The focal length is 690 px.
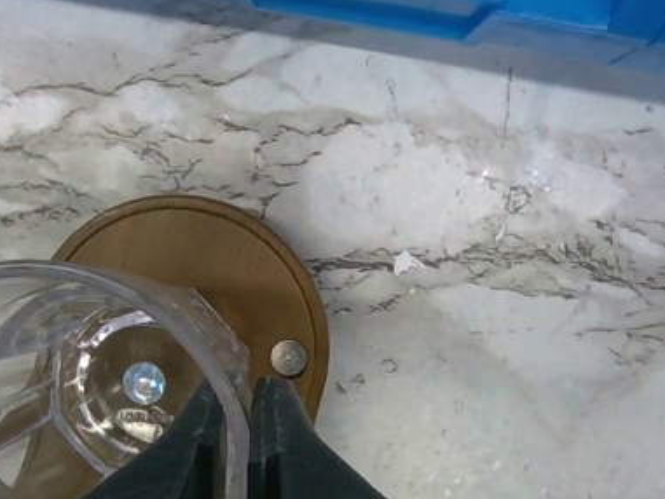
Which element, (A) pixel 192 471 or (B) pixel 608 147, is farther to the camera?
(B) pixel 608 147

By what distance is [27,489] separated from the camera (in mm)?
160

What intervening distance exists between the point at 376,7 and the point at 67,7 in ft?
0.366

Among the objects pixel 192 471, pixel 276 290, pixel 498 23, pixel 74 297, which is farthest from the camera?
pixel 276 290

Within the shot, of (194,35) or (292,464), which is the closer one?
(292,464)

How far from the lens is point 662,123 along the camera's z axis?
0.788ft

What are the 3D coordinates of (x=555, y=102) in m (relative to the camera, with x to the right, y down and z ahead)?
(0.074, -0.049, 0.240)

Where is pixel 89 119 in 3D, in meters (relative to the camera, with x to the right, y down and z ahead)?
(-0.086, -0.046, 0.242)

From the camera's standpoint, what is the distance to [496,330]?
24.4 cm

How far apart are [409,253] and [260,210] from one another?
0.054 meters

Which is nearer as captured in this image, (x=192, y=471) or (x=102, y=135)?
(x=192, y=471)

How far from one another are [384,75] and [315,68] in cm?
2.4

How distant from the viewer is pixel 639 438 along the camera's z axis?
245mm

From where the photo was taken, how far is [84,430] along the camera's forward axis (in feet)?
0.577

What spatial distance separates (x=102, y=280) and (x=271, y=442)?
0.068 meters

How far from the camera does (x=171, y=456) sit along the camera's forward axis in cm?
9.4

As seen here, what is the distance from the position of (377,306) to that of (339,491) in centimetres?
16.2

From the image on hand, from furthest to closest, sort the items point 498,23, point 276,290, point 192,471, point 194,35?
point 194,35, point 276,290, point 498,23, point 192,471

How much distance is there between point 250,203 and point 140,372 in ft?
0.268

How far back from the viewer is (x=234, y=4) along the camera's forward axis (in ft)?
0.787

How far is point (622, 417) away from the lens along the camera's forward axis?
0.804 feet

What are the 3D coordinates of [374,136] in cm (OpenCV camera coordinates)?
(1.4, -3.8, 24.2)

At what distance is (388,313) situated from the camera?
0.802 ft
